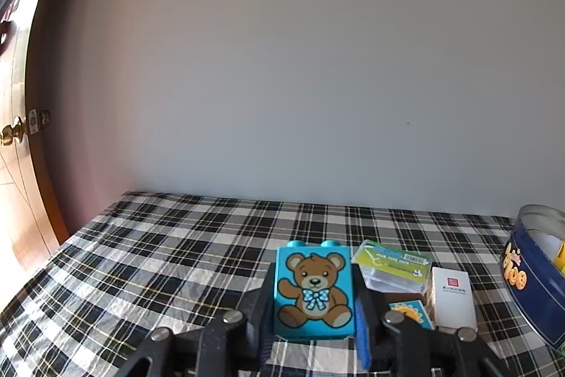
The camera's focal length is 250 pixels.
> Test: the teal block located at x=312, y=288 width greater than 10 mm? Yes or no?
yes
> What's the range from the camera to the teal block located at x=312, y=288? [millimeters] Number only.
95
